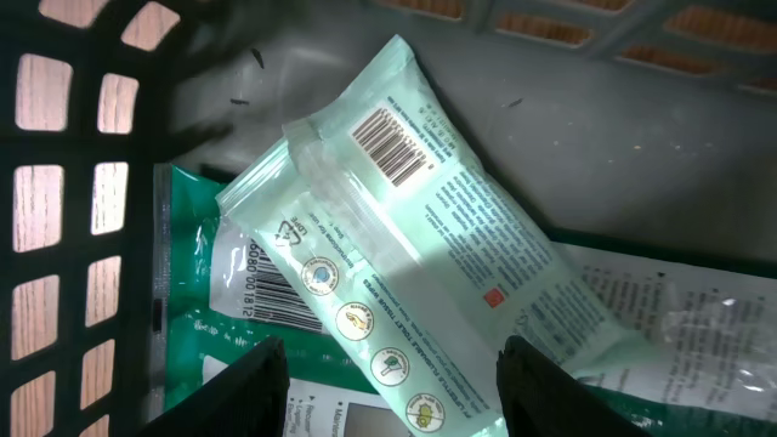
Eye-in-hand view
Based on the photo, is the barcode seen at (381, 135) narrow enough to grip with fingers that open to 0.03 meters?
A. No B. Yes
B. Yes
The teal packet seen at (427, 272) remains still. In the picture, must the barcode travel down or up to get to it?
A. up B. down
B. down
